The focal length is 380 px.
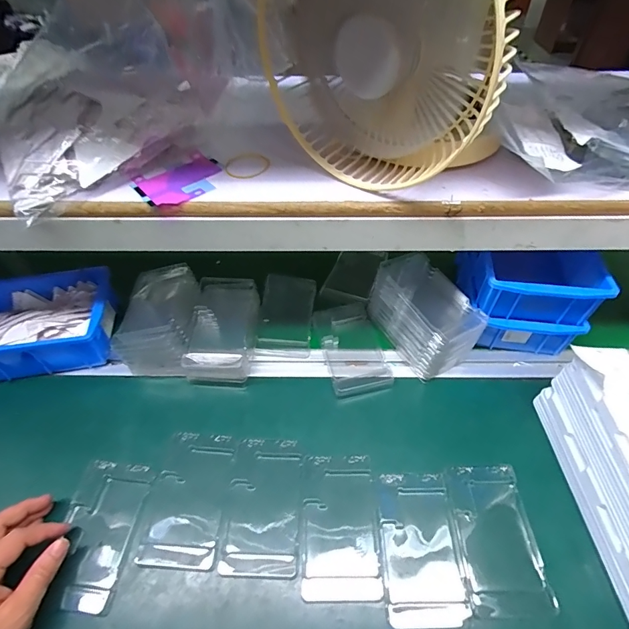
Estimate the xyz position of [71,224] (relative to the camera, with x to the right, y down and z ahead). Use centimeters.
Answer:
(-21.4, -7.9, 33.9)

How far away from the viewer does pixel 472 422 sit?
454mm

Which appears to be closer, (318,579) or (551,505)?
(318,579)

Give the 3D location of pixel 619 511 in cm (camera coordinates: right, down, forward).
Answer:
(27.2, 17.5, 34.1)

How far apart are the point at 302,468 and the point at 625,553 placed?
0.973ft

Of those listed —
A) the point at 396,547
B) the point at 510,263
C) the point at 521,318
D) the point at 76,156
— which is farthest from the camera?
the point at 510,263

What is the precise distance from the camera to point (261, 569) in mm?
357

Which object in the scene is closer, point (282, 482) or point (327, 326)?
point (282, 482)

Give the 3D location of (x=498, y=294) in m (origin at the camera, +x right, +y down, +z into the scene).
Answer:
(0.208, -0.023, 0.430)

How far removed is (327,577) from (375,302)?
11.99 inches

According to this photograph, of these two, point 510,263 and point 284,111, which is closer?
point 284,111

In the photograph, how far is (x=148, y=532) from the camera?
1.214 feet

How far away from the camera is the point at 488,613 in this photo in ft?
1.095

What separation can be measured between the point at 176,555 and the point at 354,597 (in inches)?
6.62

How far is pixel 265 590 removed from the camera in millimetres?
348

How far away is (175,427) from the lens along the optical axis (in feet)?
1.448

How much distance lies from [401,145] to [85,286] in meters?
0.430

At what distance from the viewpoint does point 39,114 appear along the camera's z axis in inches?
13.92

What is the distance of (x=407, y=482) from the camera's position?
1.302 ft

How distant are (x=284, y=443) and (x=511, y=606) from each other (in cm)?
24.9

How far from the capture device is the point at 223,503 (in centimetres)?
39.3

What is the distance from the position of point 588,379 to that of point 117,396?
0.516 meters

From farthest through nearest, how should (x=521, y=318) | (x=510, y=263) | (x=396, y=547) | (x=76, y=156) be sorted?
1. (x=510, y=263)
2. (x=521, y=318)
3. (x=396, y=547)
4. (x=76, y=156)
